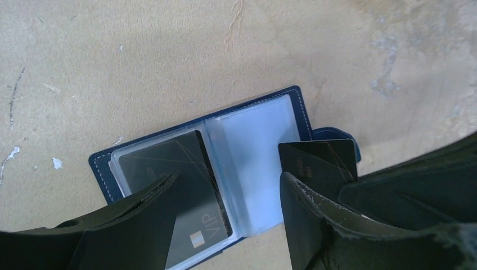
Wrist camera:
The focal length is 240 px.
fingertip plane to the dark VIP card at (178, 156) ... 17 mm
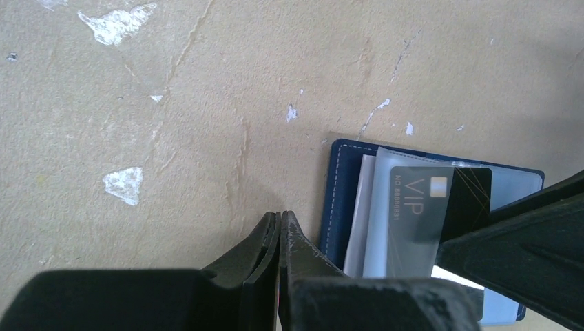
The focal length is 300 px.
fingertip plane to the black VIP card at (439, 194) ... 16 mm
